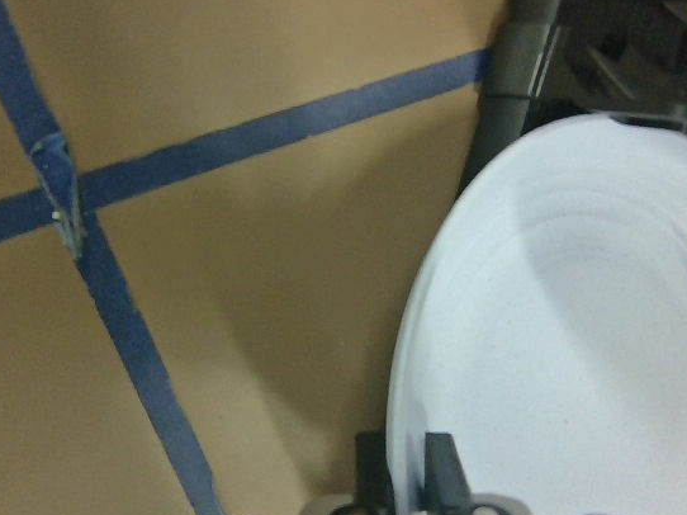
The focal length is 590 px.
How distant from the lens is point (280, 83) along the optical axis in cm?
16.8

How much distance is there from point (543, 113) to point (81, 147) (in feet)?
0.43

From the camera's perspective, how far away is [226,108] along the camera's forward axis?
0.16 m

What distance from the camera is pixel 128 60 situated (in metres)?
0.15

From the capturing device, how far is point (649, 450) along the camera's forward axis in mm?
220

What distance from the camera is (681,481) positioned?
0.721 ft

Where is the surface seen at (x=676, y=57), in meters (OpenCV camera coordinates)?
(0.114, -0.068, 0.199)

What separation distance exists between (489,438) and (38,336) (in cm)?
13.8

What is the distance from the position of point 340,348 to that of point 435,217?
5.4 centimetres

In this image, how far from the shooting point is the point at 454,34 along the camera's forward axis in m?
0.19

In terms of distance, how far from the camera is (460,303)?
179 millimetres

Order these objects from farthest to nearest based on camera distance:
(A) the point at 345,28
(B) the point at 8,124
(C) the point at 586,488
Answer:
(C) the point at 586,488 → (A) the point at 345,28 → (B) the point at 8,124

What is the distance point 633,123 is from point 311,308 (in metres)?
0.11

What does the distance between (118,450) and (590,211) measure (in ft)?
0.54

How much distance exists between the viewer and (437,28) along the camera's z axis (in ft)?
0.60

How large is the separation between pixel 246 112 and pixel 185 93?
0.056ft

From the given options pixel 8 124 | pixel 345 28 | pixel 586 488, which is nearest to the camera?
pixel 8 124

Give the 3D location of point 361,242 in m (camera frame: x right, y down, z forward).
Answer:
(0.006, -0.005, 0.190)

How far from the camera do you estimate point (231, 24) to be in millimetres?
160

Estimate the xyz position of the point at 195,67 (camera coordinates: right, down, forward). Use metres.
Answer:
(-0.039, -0.051, 0.159)

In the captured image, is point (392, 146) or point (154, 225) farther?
point (392, 146)

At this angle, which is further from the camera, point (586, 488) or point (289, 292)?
point (586, 488)

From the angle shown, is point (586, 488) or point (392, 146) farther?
point (586, 488)
